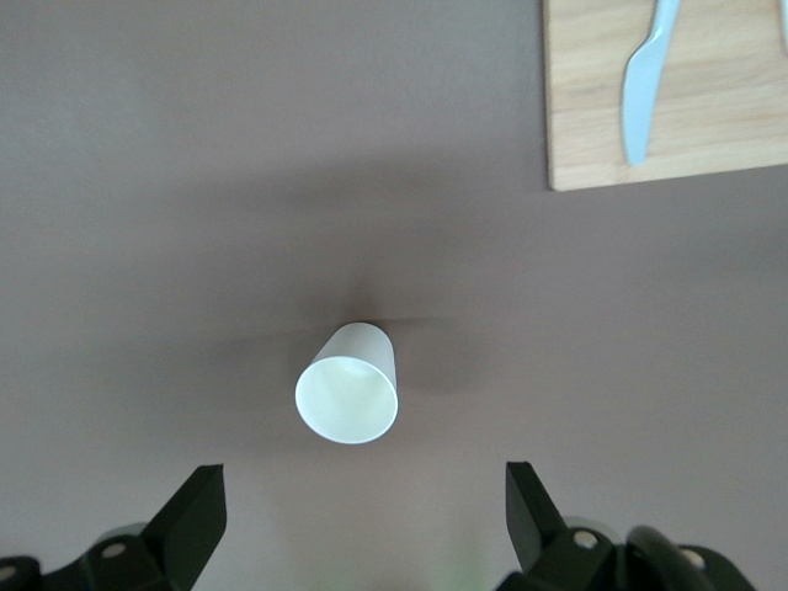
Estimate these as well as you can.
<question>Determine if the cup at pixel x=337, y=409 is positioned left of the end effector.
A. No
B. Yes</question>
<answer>B. Yes</answer>
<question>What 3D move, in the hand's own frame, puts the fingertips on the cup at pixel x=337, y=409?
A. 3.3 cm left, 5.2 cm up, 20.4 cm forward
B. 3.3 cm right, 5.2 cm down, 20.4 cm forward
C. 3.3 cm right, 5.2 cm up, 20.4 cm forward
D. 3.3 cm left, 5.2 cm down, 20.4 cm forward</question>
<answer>D. 3.3 cm left, 5.2 cm down, 20.4 cm forward</answer>
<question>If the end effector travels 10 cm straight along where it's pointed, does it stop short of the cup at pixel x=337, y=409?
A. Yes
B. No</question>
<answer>A. Yes</answer>
